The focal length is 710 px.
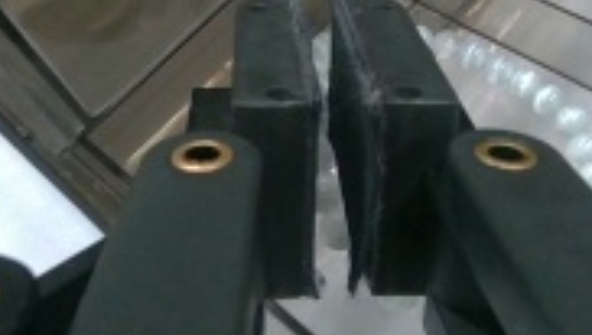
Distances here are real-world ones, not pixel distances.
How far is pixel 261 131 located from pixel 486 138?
0.026 meters

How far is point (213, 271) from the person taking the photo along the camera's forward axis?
0.207 feet

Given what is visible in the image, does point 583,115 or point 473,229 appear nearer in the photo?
point 473,229

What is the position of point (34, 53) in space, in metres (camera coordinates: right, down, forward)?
(-0.037, -0.016, 0.098)

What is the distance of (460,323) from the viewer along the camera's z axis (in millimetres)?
82

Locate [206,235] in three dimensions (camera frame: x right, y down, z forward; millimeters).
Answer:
(-8, 6, 67)

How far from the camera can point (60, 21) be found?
0.099 metres

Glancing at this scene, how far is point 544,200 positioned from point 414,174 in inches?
0.72

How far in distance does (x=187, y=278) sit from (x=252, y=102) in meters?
0.028

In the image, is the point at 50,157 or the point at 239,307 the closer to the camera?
the point at 239,307

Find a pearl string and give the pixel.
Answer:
(496, 89)

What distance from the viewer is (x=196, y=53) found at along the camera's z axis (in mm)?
116

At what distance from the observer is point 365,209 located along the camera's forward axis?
89 mm

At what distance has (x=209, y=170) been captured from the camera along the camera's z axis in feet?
0.251

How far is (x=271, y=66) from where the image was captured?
0.301 feet

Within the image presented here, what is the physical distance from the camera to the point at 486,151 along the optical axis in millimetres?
80
